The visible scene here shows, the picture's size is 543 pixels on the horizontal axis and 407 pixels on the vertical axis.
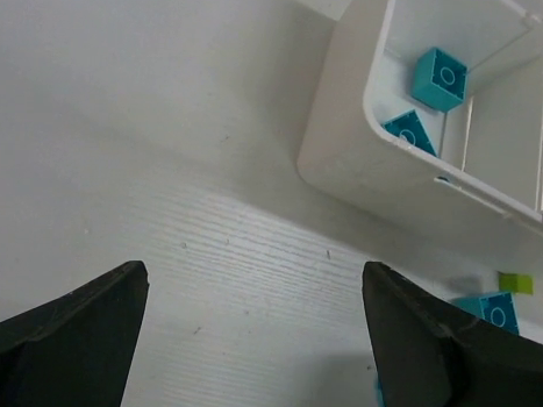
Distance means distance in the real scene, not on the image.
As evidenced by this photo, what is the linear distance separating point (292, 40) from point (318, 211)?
0.376 ft

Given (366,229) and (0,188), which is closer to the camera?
(0,188)

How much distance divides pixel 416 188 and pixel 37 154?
190 millimetres

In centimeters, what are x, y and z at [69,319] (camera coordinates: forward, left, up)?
(9.4, 4.2, -2.4)

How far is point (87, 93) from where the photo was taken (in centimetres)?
24.0

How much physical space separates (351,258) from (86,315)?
0.20m

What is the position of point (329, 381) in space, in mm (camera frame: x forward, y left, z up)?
(258, -34, -103)

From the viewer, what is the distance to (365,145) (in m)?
0.21

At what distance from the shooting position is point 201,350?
9.20 inches

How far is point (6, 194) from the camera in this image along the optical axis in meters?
0.21

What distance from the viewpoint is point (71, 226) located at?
0.729 ft

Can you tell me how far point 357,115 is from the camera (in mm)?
200

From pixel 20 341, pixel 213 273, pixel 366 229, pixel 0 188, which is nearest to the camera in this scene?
pixel 20 341

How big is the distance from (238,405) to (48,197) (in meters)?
0.14

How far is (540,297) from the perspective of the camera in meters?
0.34

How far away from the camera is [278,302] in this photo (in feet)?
0.84

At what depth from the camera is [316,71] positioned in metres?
0.30

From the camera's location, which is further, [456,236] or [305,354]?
[456,236]

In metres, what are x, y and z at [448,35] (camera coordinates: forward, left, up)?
(0.307, -0.119, 0.113)

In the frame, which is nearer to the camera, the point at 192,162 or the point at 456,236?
the point at 192,162

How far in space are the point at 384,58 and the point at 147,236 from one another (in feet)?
0.69

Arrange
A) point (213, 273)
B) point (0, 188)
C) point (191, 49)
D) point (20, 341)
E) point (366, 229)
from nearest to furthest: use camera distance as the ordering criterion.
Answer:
point (20, 341)
point (0, 188)
point (213, 273)
point (191, 49)
point (366, 229)

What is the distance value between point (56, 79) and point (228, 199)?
0.11 m
